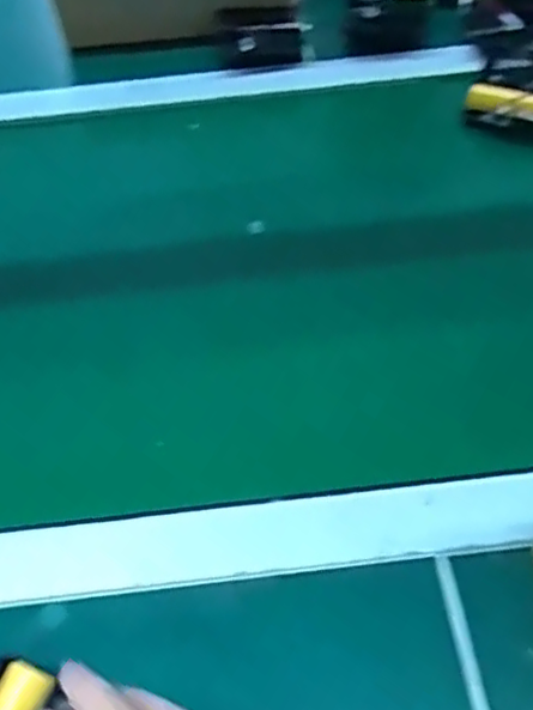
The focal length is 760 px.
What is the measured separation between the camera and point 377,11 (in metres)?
0.676

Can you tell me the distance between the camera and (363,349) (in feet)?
1.705

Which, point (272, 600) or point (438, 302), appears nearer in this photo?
point (272, 600)

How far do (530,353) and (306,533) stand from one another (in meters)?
0.214

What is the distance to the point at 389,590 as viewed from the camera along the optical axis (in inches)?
16.20

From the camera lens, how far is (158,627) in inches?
16.18

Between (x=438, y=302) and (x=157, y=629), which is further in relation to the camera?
(x=438, y=302)

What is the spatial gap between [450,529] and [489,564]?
0.026 m

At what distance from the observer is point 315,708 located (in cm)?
39.2

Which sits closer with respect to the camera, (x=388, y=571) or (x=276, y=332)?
(x=388, y=571)

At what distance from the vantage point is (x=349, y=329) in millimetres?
517

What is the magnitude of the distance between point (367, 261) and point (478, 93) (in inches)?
8.92

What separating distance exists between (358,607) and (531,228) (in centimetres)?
29.7

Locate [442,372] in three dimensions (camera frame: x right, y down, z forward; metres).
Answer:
(0.121, 0.012, 0.528)

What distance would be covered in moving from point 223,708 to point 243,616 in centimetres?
4.5

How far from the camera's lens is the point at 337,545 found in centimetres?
42.6

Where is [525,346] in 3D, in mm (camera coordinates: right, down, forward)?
(179, -6, 531)

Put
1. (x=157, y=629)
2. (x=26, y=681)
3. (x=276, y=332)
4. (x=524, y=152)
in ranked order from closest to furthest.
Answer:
1. (x=26, y=681)
2. (x=157, y=629)
3. (x=276, y=332)
4. (x=524, y=152)

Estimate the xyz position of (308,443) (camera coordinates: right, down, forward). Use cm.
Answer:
(2.8, 6.0, 51.8)

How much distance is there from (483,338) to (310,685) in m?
0.259

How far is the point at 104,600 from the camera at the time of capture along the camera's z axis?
41.3 centimetres

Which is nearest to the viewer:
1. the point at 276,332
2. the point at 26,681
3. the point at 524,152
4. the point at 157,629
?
the point at 26,681

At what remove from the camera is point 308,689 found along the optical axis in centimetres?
39.6
